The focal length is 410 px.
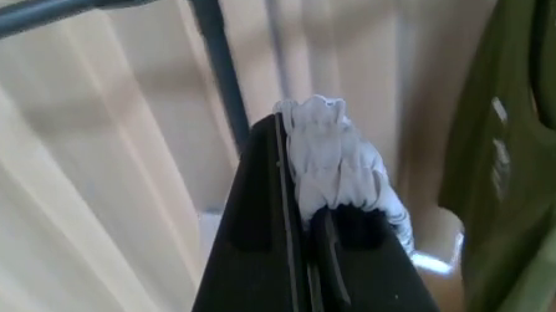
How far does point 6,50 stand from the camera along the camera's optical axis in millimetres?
452

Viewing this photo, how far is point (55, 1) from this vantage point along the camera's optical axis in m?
0.266

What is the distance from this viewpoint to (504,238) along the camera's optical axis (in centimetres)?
49.4

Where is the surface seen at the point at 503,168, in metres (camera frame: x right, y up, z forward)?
(0.265, -0.014, 0.484)

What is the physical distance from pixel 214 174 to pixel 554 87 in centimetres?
48.4

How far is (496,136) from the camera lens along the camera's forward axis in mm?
484

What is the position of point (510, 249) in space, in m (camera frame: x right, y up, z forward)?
(0.275, -0.110, 0.488)

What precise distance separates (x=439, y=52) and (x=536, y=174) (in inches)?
10.72

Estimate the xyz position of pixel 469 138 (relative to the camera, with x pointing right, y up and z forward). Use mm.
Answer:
(259, 24, 554)

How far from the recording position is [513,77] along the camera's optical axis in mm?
428

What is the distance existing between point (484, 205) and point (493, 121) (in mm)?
122

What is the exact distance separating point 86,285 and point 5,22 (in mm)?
680

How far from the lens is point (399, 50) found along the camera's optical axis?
60.4 centimetres

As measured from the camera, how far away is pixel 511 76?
0.430 metres

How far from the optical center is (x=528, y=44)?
39.6cm

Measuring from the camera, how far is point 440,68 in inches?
25.69
